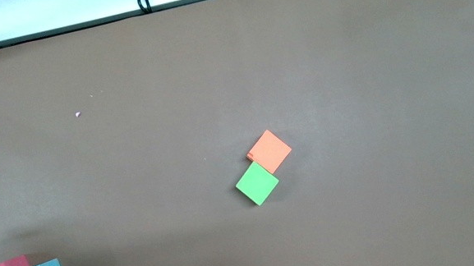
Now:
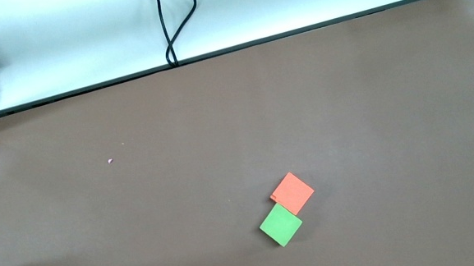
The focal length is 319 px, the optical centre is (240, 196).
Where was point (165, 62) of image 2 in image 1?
[137, 8]
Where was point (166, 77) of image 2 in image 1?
[137, 24]
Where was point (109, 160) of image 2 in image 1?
[77, 114]
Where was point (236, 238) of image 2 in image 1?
[211, 197]
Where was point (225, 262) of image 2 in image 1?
[200, 221]
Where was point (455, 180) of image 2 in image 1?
[429, 143]
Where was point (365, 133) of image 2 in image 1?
[345, 92]
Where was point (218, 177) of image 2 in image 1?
[193, 135]
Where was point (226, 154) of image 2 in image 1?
[202, 111]
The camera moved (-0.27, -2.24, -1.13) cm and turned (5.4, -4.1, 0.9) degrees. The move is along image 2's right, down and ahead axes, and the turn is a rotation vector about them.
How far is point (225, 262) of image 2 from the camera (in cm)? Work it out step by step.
In image 1: (200, 221)
Lens distortion: small
With the camera's turn undone = (200, 221) rotated by (-5.4, 4.1, -0.9) degrees = (223, 252)
Parallax in y = 252 − 262 = -10 px
Pixels from centre = 252 − 196 = 56 px
Depth = (focal length × move down − pixels from centre × move ahead) ÷ parallax = (319 × (-2.24) − 56 × (-1.13)) ÷ (-10) = (-714.56 − (-63.28)) ÷ (-10) = -651.28 ÷ (-10) = 65.1 cm
